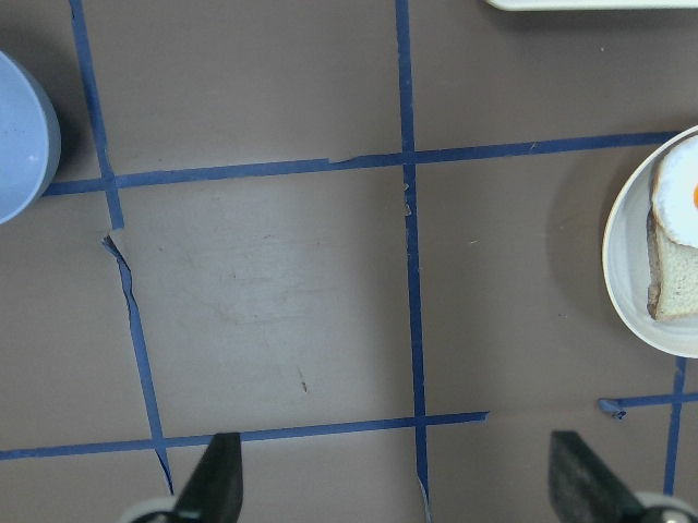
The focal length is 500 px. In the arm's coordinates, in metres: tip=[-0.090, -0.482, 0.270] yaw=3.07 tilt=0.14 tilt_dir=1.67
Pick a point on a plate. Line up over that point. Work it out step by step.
Plate: at (624, 251)
Where the gripper would land: (359, 255)
Offset right in the picture ≈ 0.220 m
Offset up in the picture ≈ 0.003 m
Picture right, in the arm's axes = (cos(yaw), sin(yaw)) = (cos(3.07), sin(3.07)) = (-0.997, 0.072)
Picture up, in the arm's axes = (-sin(yaw), cos(yaw)) = (-0.072, -0.997)
Move = offset right × picture right + offset up × picture up = 0.220 × (-0.997, 0.072) + 0.003 × (-0.072, -0.997) = (-0.220, 0.013) m
Target = tip + move = (-0.090, -0.482) + (-0.220, 0.013) = (-0.310, -0.469) m
Distance to move = √((-0.220)² + 0.013²) = 0.220 m
Lined up to begin with (within 0.02 m)? 0.220 ≥ 0.02, so no
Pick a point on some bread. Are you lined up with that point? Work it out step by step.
Bread: at (672, 293)
Where the gripper would land: (359, 255)
Offset right in the picture ≈ 0.262 m
Offset up in the picture ≈ -0.032 m
Picture right, in the arm's axes = (cos(yaw), sin(yaw)) = (cos(3.07), sin(3.07)) = (-0.997, 0.072)
Picture up, in the arm's axes = (-sin(yaw), cos(yaw)) = (-0.072, -0.997)
Move = offset right × picture right + offset up × picture up = 0.262 × (-0.997, 0.072) + (-0.032) × (-0.072, -0.997) = (-0.259, 0.051) m
Target = tip + move = (-0.090, -0.482) + (-0.259, 0.051) = (-0.349, -0.431) m
Distance to move = √((-0.259)² + 0.051²) = 0.264 m
Lined up (within 0.02 m)? 0.264 ≥ 0.02, so no
